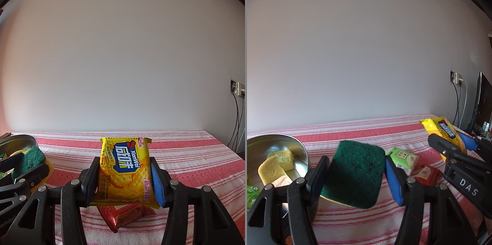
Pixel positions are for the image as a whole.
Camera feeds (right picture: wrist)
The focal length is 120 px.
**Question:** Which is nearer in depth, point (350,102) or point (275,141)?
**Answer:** Closer: point (275,141)

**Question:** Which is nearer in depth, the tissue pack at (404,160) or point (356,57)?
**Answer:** Closer: the tissue pack at (404,160)

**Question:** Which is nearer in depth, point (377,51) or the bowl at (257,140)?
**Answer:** Closer: the bowl at (257,140)

